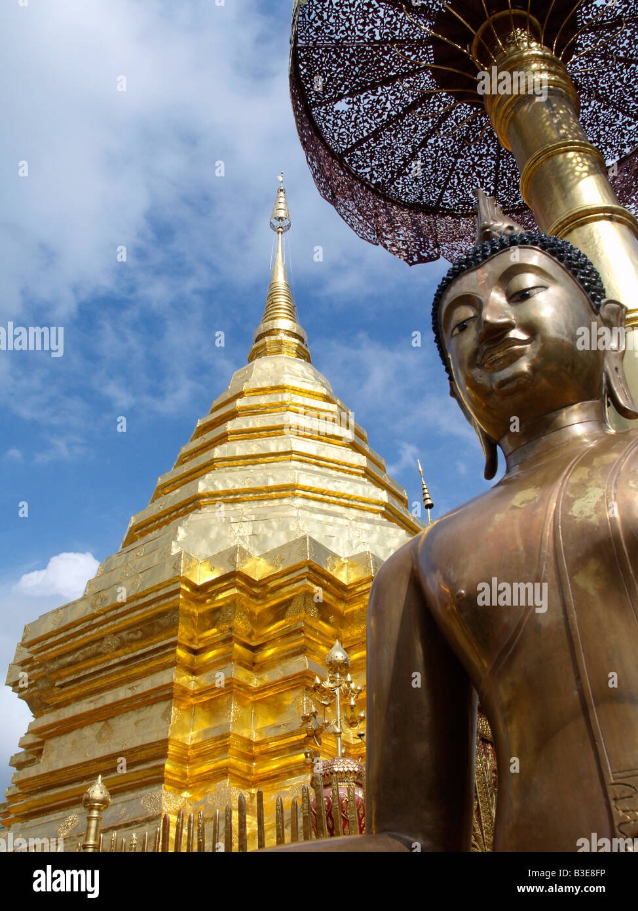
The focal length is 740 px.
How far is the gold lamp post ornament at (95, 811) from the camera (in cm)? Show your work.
Opposite edges: (100, 775), (89, 852)
True span: about 39.1 cm
Apparent span = sqrt((100 - 89)^2 + (852 - 775)^2) = 78 px
Depth = focal length * true span / apparent span = 740 * 39.1 / 78 = 370.9 cm
